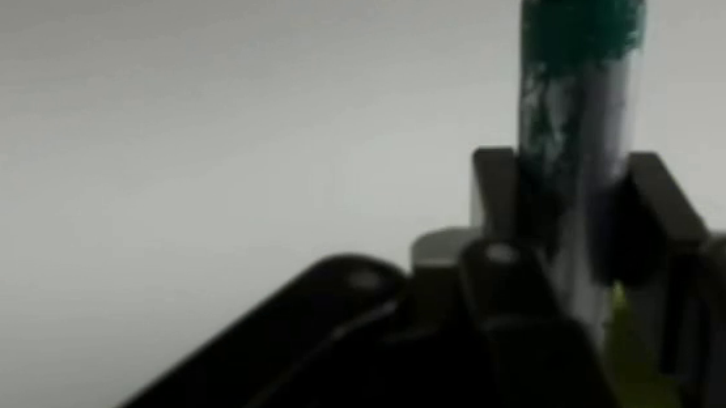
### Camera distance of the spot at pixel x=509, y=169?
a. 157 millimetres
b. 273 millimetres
a

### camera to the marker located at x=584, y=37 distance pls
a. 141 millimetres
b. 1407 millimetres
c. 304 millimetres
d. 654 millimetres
a

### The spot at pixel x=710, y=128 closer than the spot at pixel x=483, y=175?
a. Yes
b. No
b

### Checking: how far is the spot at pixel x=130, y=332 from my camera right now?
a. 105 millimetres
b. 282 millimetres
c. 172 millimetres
b

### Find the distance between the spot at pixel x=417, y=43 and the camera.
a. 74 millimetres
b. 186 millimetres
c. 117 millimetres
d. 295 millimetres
d

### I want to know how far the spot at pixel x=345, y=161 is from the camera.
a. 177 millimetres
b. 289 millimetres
b

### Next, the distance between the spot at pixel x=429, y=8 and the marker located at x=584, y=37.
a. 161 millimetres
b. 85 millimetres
a

